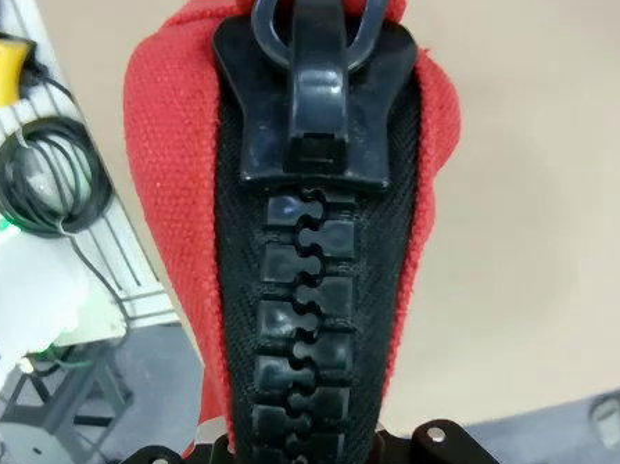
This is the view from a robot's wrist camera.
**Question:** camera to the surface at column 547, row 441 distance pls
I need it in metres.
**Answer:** Close to 1.699 m.

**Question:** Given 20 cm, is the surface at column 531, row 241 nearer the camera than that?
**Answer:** no

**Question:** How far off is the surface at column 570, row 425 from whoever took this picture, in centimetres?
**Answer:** 165.9 cm from the camera.

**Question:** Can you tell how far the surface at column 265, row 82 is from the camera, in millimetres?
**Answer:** Approximately 70 mm.

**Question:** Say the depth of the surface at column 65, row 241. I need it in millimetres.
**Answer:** I'd estimate 565 mm.

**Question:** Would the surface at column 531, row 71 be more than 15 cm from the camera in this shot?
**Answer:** yes

